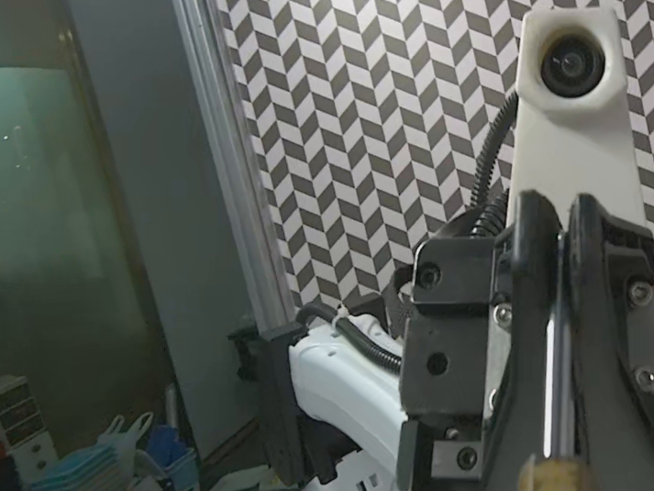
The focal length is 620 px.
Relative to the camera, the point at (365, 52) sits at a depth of 28 in.
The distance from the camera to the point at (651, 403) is 5 in.
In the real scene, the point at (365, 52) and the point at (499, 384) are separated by 24 in, point to point.
